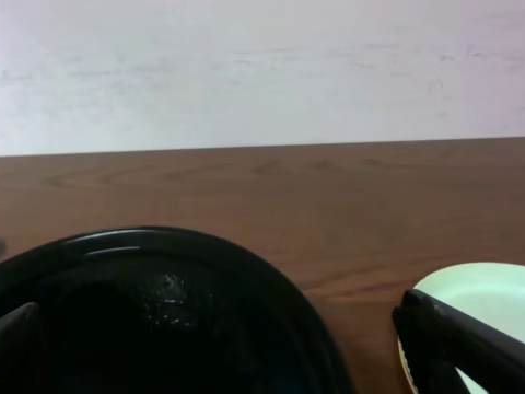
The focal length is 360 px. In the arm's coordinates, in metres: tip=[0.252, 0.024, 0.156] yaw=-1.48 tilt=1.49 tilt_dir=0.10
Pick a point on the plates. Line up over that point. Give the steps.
Plates: pixel (221, 356)
Spot straight below the gripper: below the picture
Offset right in the picture ≈ -0.007 m
Offset up in the picture ≈ 0.119 m
Picture right, in the arm's axes = (cos(yaw), sin(yaw)) = (cos(-1.48), sin(-1.48)) = (0.091, -0.996)
Picture up, in the arm's axes = (-sin(yaw), cos(yaw)) = (0.996, 0.091)
Move = offset right × picture right + offset up × picture up = -0.007 × (0.091, -0.996) + 0.119 × (0.996, 0.091) = (0.118, 0.018) m
Target = tip + move = (0.252, 0.024) + (0.118, 0.018) = (0.370, 0.042) m
Length of the move = √(0.118² + 0.018²) = 0.119 m
Lined up to begin with (within 0.02 m)? 0.119 ≥ 0.02, so no
